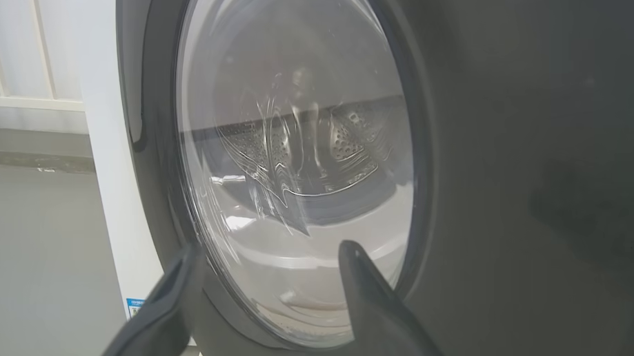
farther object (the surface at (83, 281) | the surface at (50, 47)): the surface at (50, 47)
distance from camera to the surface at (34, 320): 59.0 cm
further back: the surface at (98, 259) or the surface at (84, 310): the surface at (98, 259)
